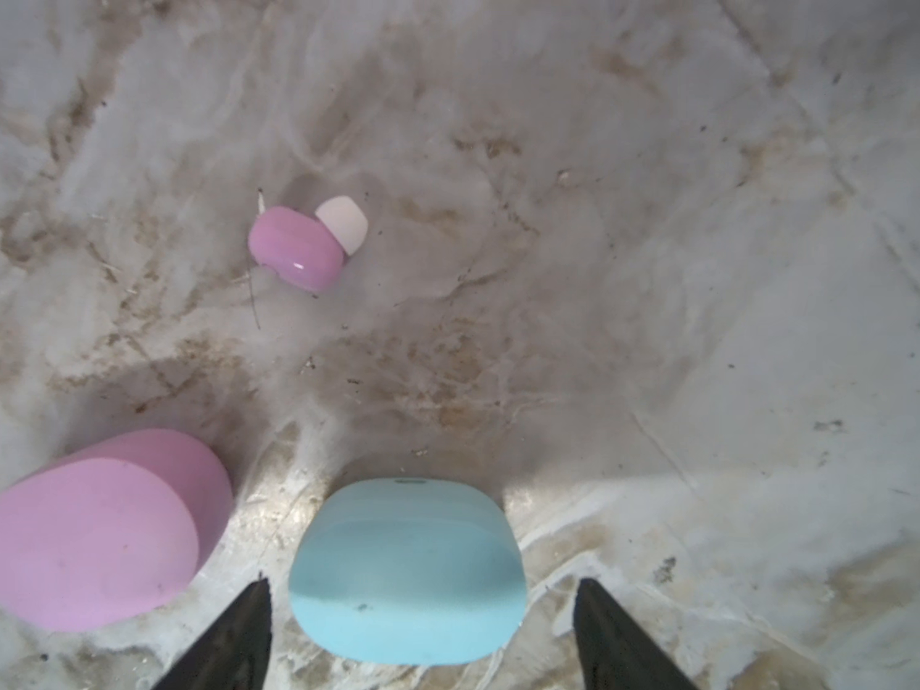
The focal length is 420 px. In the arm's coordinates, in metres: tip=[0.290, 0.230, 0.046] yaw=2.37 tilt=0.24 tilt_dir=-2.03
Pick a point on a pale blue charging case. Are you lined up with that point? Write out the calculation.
Pale blue charging case: at (403, 577)
Spot straight below the gripper: (420, 584)
Error right in the image ≈ -0.004 m
Error up in the image ≈ 0.001 m
Image right, in the arm's axes = (cos(yaw), sin(yaw)) = (cos(2.37), sin(2.37)) = (-0.717, 0.697)
Image up, in the arm's axes = (-sin(yaw), cos(yaw)) = (-0.697, -0.717)
Move = error right × image right + error up × image up = -0.004 × (-0.717, 0.697) + 0.001 × (-0.697, -0.717) = (0.002, -0.004) m
Target = tip + move = (0.290, 0.230) + (0.002, -0.004) = (0.292, 0.226) m
Length of the move = √(0.002² + (-0.004)²) = 0.004 m
Lined up (within 0.02 m)? 0.004 < 0.02, so yes
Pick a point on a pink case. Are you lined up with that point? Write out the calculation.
Pink case: at (97, 532)
Spot straight below the gripper: (420, 584)
Error right in the image ≈ -0.075 m
Error up in the image ≈ 0.013 m
Image right, in the arm's axes = (cos(yaw), sin(yaw)) = (cos(2.37), sin(2.37)) = (-0.717, 0.697)
Image up, in the arm's axes = (-sin(yaw), cos(yaw)) = (-0.697, -0.717)
Move = error right × image right + error up × image up = -0.075 × (-0.717, 0.697) + 0.013 × (-0.697, -0.717) = (0.045, -0.062) m
Target = tip + move = (0.290, 0.230) + (0.045, -0.062) = (0.335, 0.168) m
Length of the move = √(0.045² + (-0.062)²) = 0.077 m
Lined up (within 0.02 m)? 0.077 ≥ 0.02, so no
